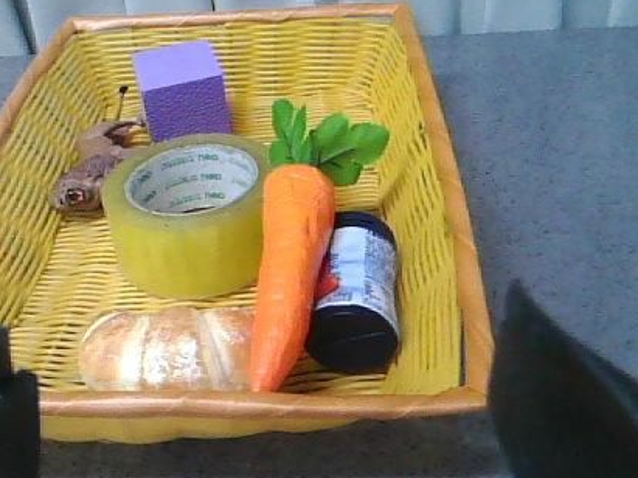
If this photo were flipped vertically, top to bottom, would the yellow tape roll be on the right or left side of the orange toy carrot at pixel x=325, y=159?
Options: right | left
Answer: left
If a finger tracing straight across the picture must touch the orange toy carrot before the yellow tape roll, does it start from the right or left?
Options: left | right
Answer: right
